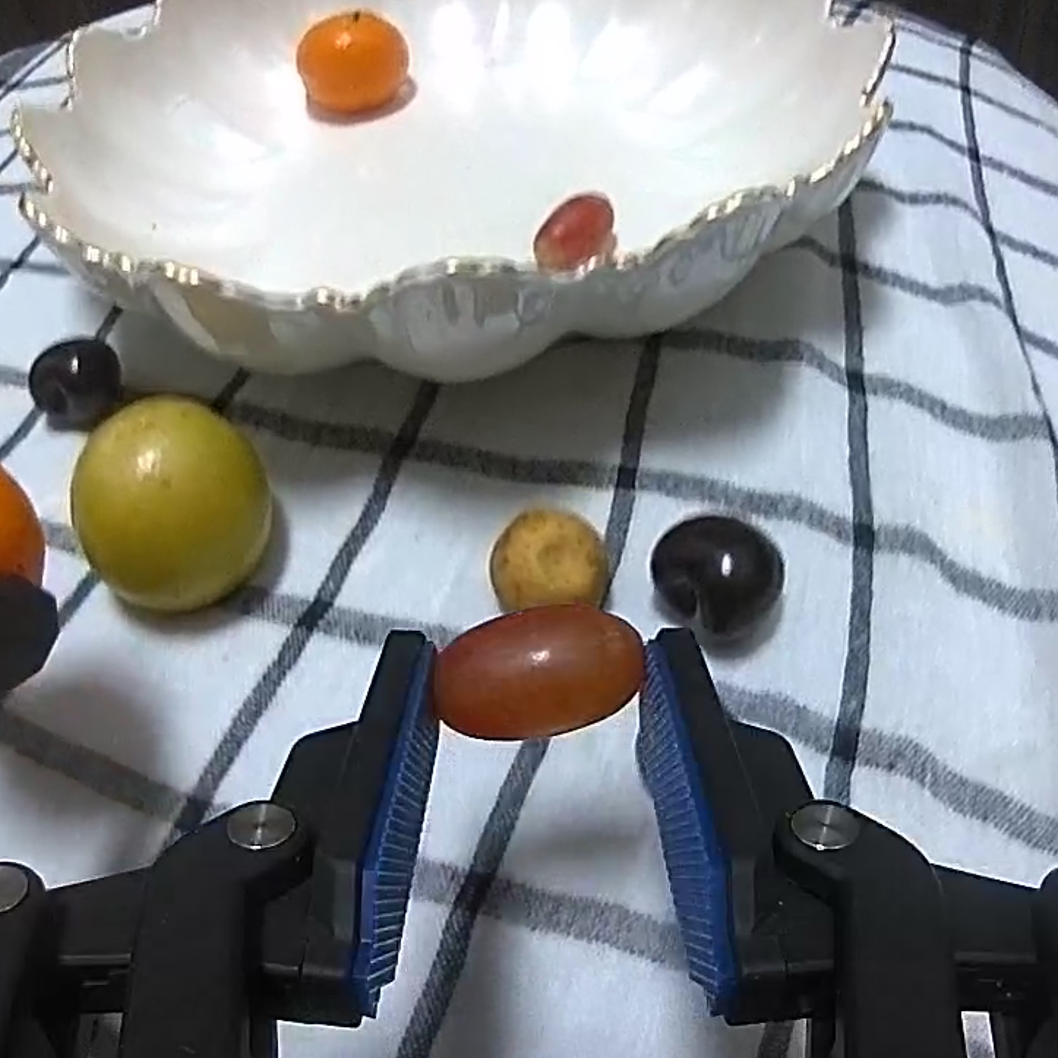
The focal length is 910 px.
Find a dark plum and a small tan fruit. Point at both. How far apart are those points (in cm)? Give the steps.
Dark plum: at (717, 565), depth ≈ 18.0 cm
Small tan fruit: at (552, 558), depth ≈ 18.4 cm
Gap in the image plane ≈ 3.4 cm
Depth gap = 18.4 - 18.0 = 0.4 cm
Distance = sqrt(gap in the image plane^2 + depth gap^2) = sqrt(3.4^2 + 0.4^2) = 3.4 cm
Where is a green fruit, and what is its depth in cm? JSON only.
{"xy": [171, 504], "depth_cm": 17.9}
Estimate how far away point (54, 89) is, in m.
0.405
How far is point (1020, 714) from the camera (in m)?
0.165
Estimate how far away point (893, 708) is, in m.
0.171
